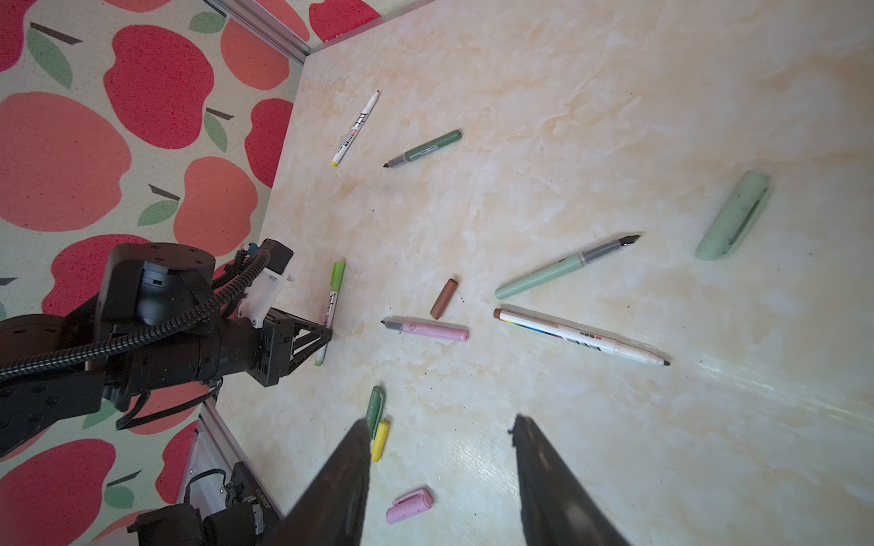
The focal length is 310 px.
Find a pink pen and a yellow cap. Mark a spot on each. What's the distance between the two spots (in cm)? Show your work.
Pink pen: pixel (408, 326), depth ≈ 33.9 cm
Yellow cap: pixel (383, 425), depth ≈ 33.7 cm
Offset in the image plane ≈ 10.6 cm
Depth offset = 33.9 - 33.7 = 0.2 cm
Total distance = √(offset in the image plane² + depth offset²) = √(10.6² + 0.2²) = 10.6 cm
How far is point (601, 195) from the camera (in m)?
0.252
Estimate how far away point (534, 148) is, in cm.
29.6
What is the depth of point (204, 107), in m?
0.578
